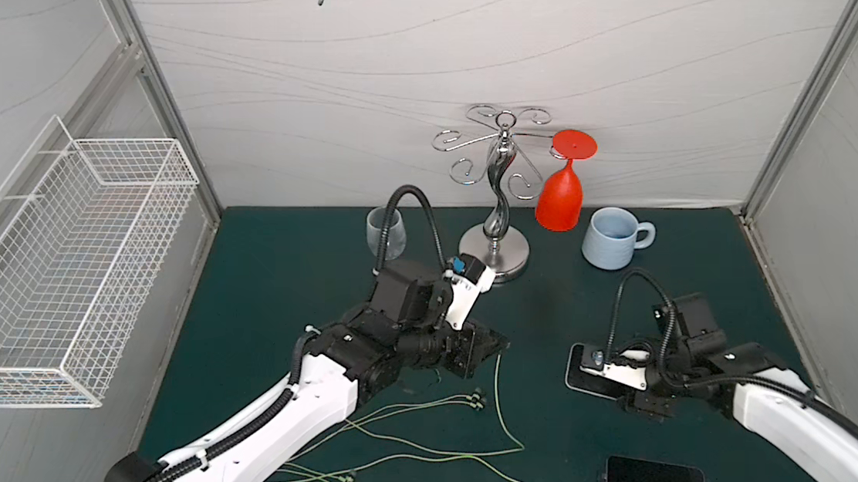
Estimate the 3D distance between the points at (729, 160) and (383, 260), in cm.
88.0
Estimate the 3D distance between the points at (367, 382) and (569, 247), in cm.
68.6
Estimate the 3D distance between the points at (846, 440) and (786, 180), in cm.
81.8
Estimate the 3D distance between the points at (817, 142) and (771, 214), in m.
0.21
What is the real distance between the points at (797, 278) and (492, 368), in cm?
73.1
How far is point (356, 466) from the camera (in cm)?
87.9
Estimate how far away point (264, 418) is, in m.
0.49
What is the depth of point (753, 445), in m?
0.59
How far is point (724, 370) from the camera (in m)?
0.61
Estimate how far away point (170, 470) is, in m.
0.44
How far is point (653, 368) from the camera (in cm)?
75.3
